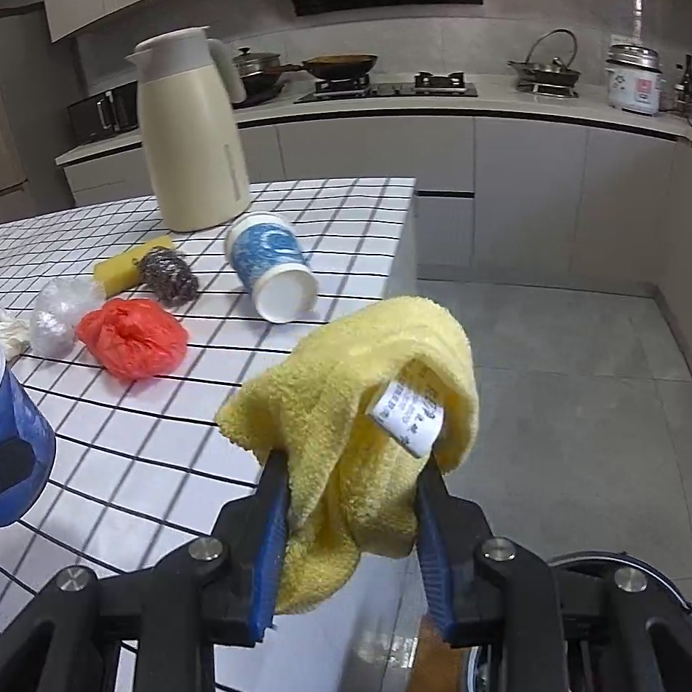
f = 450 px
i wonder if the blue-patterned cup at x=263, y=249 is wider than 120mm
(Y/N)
N
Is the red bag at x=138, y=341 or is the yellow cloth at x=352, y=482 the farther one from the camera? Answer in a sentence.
My answer is the red bag.
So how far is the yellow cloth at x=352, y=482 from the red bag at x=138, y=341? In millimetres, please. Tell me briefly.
About 269mm apart.
